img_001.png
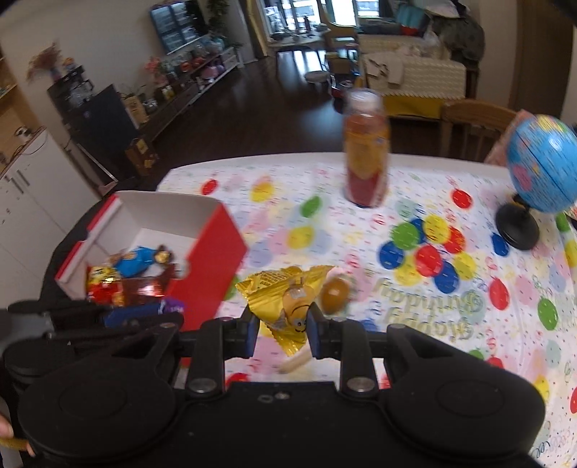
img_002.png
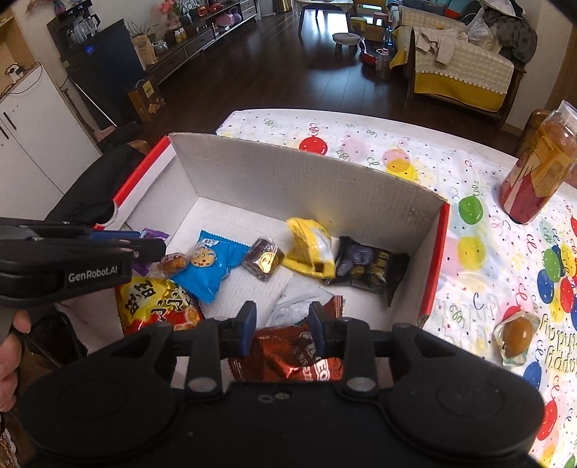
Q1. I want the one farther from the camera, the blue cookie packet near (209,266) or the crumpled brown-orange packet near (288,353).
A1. the blue cookie packet

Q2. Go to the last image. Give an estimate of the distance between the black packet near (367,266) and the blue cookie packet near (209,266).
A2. approx. 14.8 cm

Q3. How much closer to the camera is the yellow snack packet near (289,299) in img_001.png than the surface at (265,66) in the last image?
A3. 189.9 cm

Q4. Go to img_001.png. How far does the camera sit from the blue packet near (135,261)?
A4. approx. 41.7 cm

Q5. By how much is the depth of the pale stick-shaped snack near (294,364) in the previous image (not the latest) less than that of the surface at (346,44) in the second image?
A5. 171.7 cm

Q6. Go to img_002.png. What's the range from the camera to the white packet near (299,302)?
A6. approx. 22.8 cm

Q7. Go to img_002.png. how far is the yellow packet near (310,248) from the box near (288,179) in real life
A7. approx. 6.7 cm

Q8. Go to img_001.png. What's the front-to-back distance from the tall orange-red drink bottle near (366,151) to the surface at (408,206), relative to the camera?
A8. approx. 6.6 cm

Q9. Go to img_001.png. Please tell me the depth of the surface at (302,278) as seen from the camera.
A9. approx. 14.1 cm

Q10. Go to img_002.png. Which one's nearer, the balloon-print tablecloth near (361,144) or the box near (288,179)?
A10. the box

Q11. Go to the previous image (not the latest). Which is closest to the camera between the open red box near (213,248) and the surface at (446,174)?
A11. the open red box near (213,248)

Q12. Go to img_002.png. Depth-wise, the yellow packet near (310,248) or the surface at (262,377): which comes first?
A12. the surface at (262,377)

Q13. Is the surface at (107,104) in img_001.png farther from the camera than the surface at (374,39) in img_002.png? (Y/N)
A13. N

